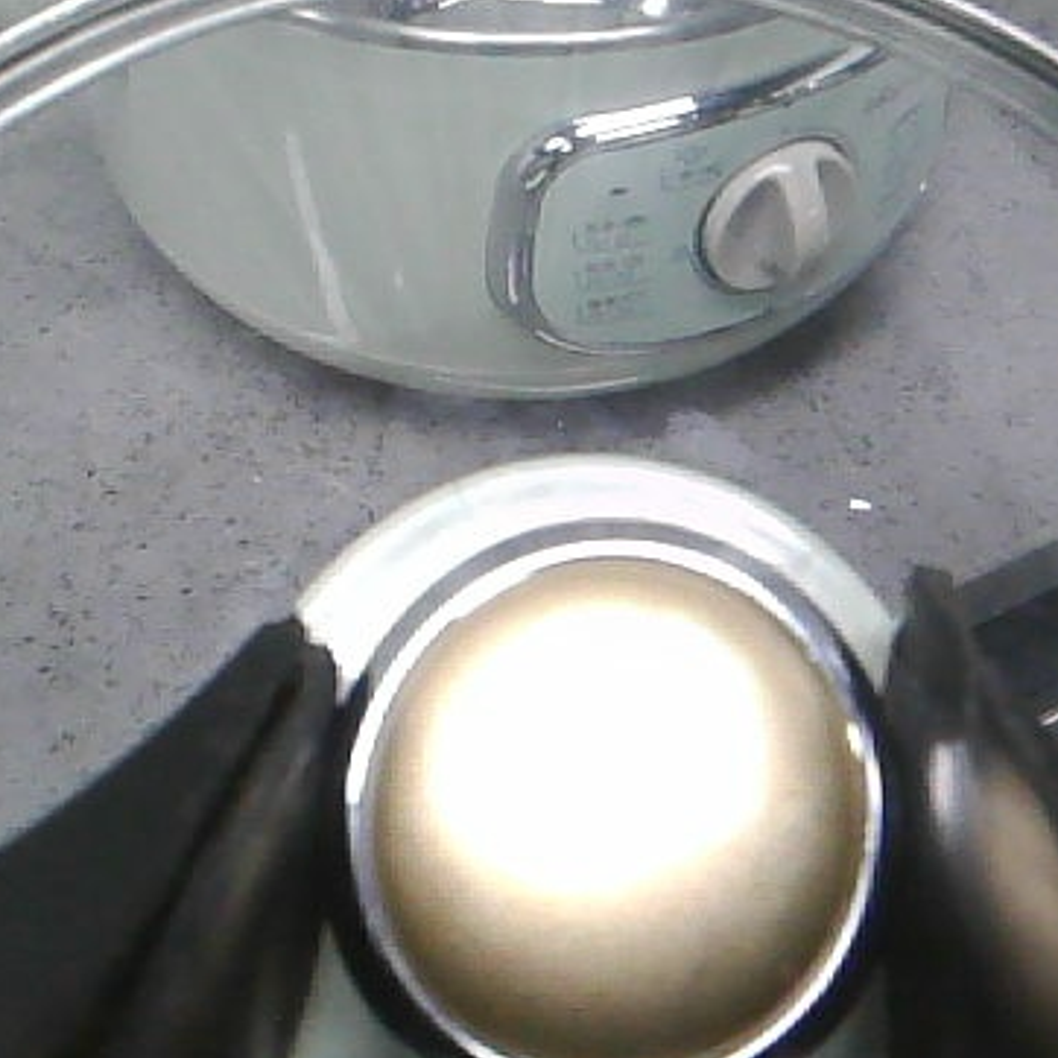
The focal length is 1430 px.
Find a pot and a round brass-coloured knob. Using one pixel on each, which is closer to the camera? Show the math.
Pot: pixel (621, 217), depth ~ 30.8 cm
Round brass-coloured knob: pixel (615, 790), depth ~ 10.4 cm
Comparison: 10.4 < 30.8
Closer to the camera: round brass-coloured knob
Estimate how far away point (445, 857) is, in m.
0.102
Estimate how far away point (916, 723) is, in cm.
10.7
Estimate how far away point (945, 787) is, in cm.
10.0
